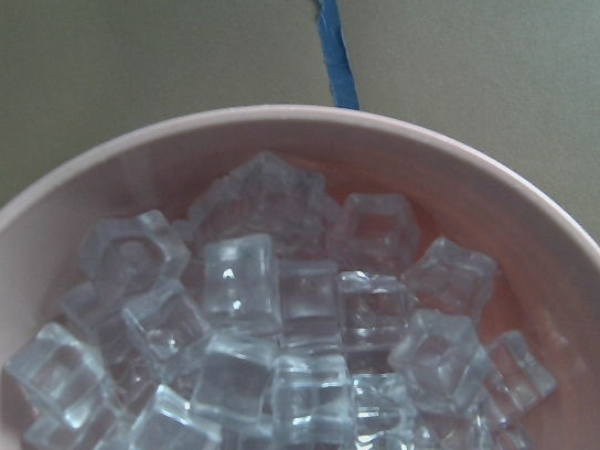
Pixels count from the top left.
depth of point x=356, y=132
around 12.2 centimeters
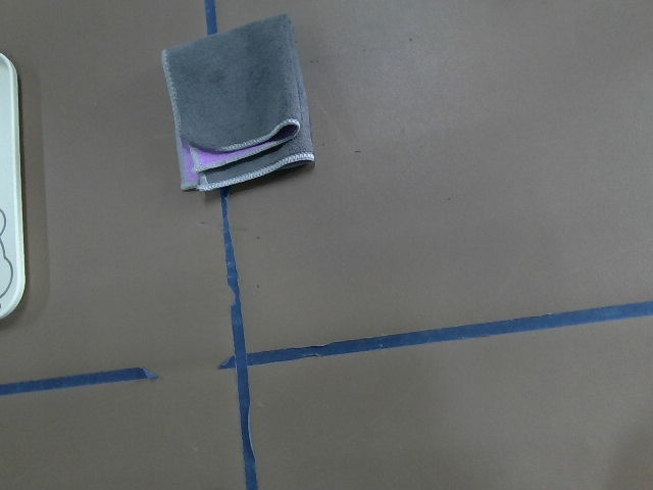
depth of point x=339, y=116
around 39.8 centimeters
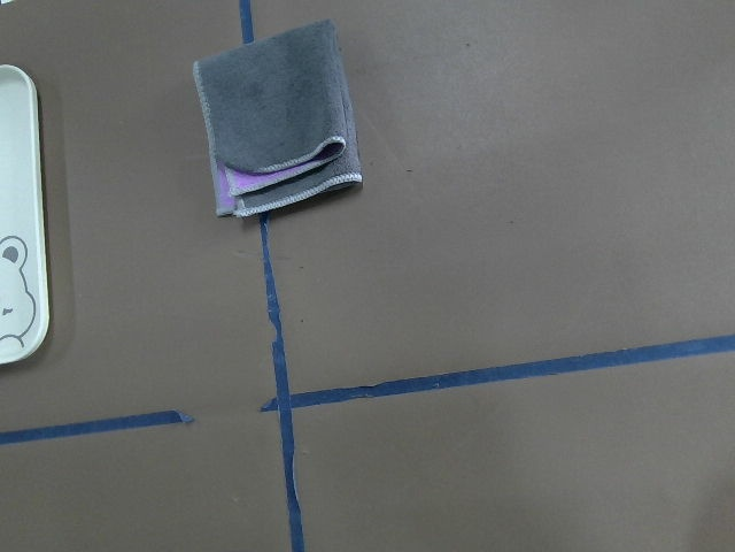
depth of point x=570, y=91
around 37.9 centimeters
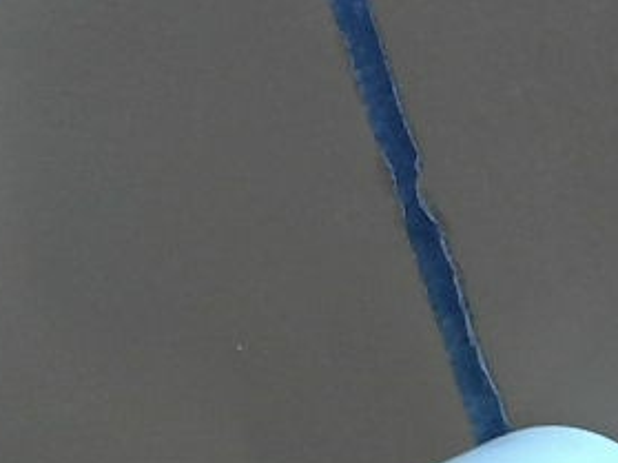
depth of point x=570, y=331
around 23.9 centimeters
